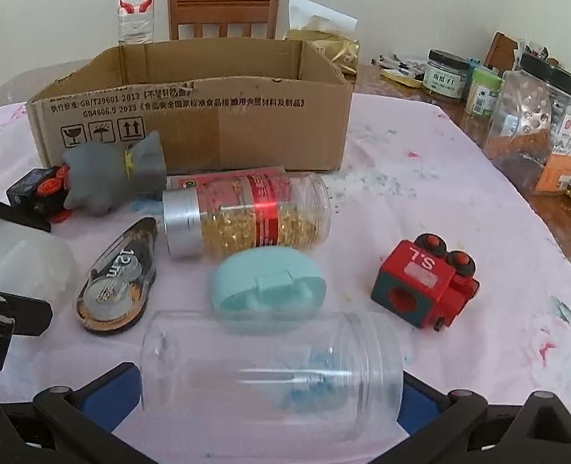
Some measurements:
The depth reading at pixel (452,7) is 123.0 centimetres.
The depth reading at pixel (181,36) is 118.0 centimetres.
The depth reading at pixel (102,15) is 110.7 centimetres.
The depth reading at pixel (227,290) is 17.8 centimetres.
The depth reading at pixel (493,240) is 26.5 centimetres.
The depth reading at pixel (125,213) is 24.7 centimetres.
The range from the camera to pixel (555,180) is 33.8 centimetres.
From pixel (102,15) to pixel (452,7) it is 134.8 centimetres.
